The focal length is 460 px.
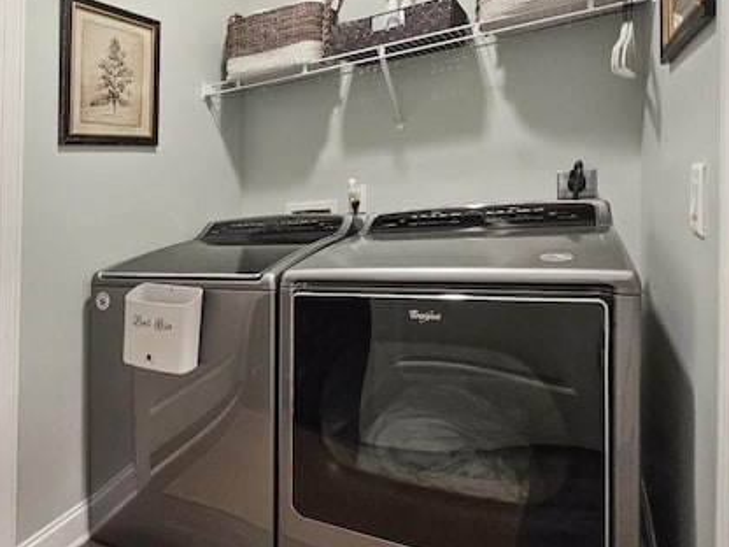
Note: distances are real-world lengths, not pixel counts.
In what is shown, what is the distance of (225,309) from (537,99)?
1.36 meters

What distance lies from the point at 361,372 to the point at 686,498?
2.42 feet

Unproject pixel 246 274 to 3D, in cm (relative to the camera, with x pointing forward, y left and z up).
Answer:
(130, 34, 0)

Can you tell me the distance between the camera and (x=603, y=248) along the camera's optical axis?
124 cm

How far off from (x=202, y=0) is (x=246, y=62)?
1.30 feet

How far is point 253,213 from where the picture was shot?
7.48 feet

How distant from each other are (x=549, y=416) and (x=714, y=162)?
1.84ft

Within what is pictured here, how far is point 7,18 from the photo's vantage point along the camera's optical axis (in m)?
1.17

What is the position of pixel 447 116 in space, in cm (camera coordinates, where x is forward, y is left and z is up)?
(191, -33, 65)

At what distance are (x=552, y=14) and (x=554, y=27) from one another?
21 centimetres

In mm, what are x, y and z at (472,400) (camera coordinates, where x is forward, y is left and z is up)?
(1107, -231, -280)

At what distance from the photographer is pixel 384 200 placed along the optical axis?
2.03 m

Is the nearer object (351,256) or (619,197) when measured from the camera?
(351,256)

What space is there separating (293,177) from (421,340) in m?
1.32

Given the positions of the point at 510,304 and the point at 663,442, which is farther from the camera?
the point at 663,442

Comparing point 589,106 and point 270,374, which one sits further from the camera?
point 589,106

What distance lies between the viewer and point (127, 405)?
1.45 meters

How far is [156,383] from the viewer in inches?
55.0

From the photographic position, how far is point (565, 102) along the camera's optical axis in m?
1.74

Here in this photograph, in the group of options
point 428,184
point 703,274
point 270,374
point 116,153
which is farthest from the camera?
point 428,184

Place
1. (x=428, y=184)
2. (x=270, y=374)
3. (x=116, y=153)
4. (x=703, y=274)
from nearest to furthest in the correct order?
(x=703, y=274)
(x=270, y=374)
(x=116, y=153)
(x=428, y=184)

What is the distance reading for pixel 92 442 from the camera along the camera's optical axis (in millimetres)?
1538

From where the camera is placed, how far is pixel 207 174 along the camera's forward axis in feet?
6.66
